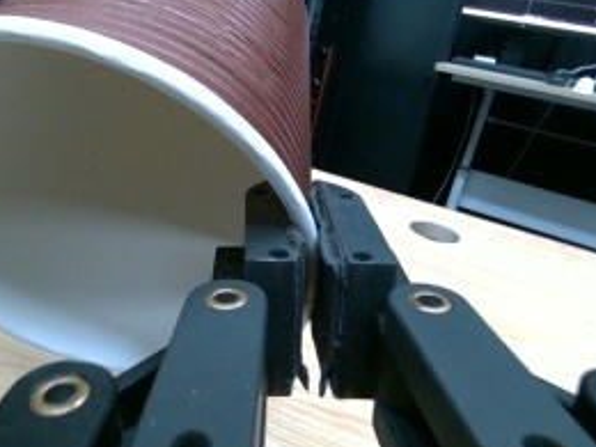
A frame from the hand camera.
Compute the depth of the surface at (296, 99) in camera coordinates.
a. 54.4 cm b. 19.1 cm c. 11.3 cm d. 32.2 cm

c

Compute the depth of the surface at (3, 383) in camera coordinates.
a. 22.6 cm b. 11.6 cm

a

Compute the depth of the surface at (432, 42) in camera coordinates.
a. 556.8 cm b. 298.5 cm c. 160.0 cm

c

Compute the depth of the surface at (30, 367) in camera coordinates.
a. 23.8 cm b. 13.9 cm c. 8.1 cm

a

